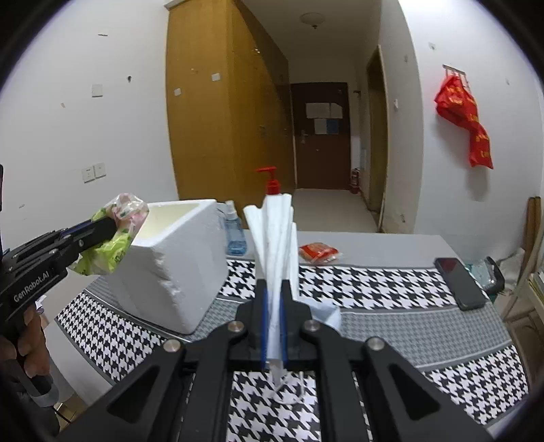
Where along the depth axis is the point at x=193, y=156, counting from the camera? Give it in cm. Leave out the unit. 148.2
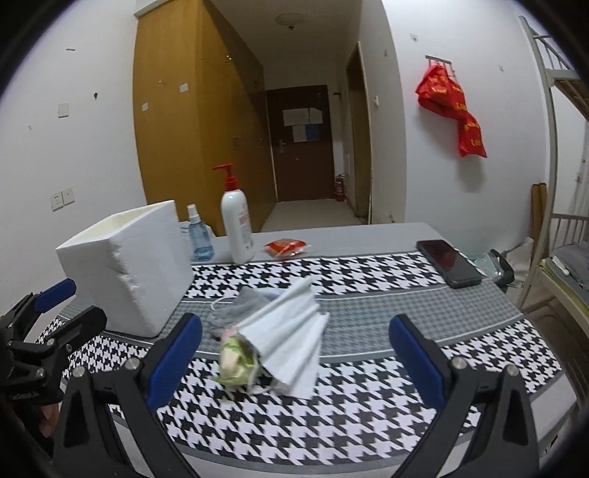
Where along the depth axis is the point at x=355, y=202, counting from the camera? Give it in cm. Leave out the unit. 285.4
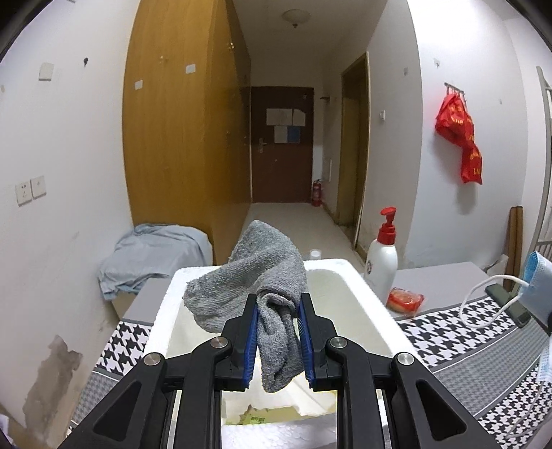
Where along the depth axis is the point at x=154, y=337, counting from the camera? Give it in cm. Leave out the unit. 12.2
